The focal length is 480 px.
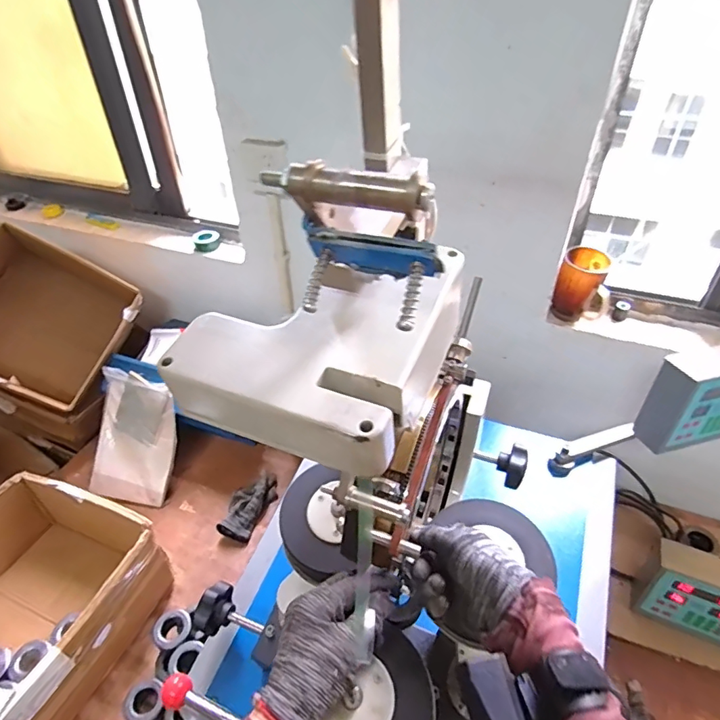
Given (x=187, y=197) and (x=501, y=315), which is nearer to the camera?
(x=501, y=315)

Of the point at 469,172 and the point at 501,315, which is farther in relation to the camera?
the point at 501,315

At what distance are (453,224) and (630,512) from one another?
2.192 ft

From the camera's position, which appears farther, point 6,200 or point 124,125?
point 6,200

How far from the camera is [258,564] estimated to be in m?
0.718

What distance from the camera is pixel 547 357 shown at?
0.925 metres

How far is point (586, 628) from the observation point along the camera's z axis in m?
0.636

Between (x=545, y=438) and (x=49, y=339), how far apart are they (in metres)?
1.342

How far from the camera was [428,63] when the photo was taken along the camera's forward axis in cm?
68.8

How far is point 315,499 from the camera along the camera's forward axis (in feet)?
1.772

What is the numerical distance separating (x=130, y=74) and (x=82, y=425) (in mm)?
788

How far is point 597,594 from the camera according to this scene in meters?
0.665

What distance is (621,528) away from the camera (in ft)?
3.092

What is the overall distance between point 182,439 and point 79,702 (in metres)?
0.487

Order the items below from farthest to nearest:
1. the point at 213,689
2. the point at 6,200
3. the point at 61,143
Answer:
the point at 6,200, the point at 61,143, the point at 213,689

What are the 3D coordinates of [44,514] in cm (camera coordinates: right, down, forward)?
(-61.8, 30.3, 94.1)

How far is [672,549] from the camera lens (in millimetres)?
788

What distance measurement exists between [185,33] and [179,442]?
0.947m

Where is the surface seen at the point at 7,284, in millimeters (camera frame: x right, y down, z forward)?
(-866, -185, 1180)

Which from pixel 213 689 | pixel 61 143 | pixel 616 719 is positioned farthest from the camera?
pixel 61 143

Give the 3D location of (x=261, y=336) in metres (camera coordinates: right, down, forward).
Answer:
(-0.046, -0.011, 0.224)

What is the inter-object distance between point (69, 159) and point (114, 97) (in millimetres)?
294

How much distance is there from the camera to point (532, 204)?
0.775m
